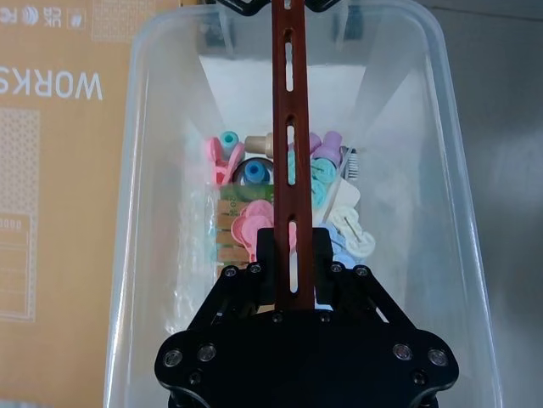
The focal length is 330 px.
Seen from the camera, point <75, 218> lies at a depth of 19.5 in.
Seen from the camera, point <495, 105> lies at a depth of 36.4 in.
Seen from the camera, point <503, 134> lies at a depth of 36.9 in.
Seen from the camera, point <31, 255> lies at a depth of 19.9 in.
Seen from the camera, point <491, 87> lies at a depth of 36.0 in.
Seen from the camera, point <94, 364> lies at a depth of 20.1 in.
